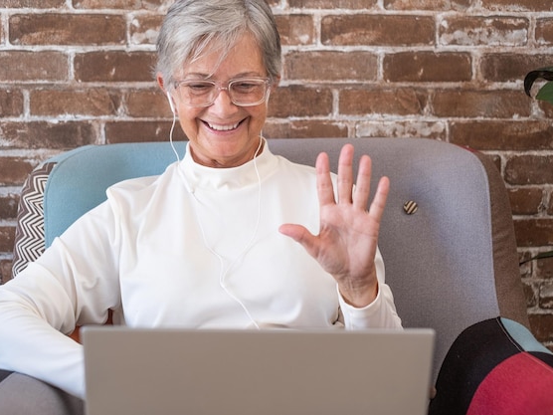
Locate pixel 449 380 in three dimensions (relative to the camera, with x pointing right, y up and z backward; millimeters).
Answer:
(338, -339, -1452)

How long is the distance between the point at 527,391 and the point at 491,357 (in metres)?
0.19

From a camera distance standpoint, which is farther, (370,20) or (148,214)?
(370,20)

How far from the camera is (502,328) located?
4.89 feet

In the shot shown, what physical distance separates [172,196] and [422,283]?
1.92 feet

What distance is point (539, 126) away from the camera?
2068 mm

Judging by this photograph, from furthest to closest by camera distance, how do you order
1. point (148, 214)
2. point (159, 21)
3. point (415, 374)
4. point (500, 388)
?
point (159, 21) → point (148, 214) → point (500, 388) → point (415, 374)

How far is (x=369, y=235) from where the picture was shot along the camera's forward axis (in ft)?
3.97

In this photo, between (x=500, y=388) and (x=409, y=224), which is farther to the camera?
(x=409, y=224)

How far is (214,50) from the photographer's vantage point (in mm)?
1471

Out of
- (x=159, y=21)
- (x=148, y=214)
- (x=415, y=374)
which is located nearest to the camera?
(x=415, y=374)

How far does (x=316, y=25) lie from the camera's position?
1.98m

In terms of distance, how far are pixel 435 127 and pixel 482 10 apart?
0.34m

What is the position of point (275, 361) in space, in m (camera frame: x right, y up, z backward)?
(0.00, -0.18, -0.88)

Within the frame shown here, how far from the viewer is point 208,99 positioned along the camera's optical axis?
59.1 inches

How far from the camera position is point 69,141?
1.98 metres

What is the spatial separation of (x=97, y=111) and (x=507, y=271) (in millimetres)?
1116

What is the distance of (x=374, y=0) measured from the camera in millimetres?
1987

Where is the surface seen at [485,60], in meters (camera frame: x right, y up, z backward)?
(0.57, 0.40, -2.03)

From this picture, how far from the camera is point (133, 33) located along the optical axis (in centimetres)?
195

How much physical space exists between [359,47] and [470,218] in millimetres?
610

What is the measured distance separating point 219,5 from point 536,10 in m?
0.99

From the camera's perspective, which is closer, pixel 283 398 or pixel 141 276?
pixel 283 398
